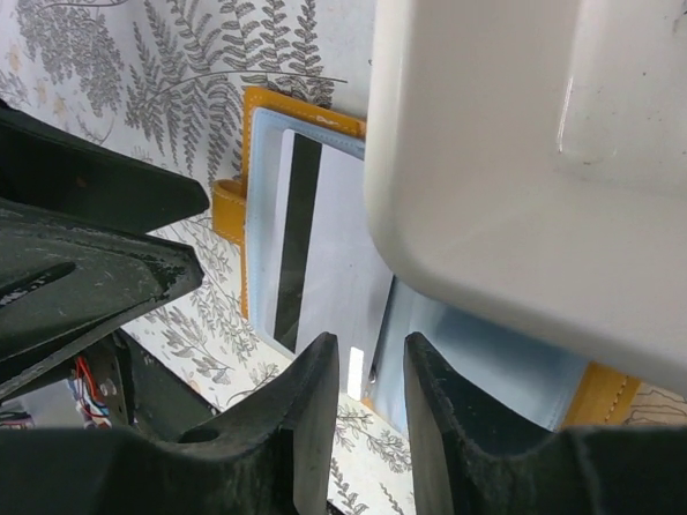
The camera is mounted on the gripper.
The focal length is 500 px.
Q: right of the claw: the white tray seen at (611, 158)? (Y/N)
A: Y
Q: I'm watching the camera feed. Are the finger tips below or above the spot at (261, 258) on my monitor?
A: below
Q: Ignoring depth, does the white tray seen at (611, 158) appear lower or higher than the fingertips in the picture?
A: higher
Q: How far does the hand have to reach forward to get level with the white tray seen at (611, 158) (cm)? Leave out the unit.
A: 1.2
